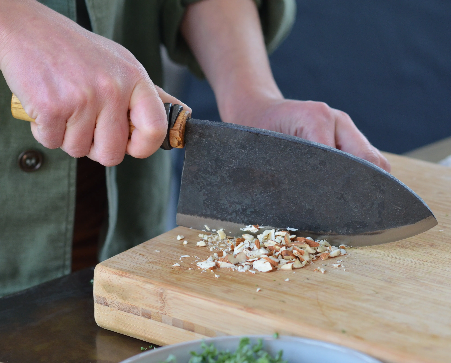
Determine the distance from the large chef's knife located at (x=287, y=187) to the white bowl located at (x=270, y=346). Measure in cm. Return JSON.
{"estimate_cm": 14.6}
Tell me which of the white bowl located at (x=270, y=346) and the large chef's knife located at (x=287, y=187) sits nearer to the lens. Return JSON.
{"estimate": "white bowl"}
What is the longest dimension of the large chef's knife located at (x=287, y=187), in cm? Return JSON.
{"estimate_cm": 33.0}
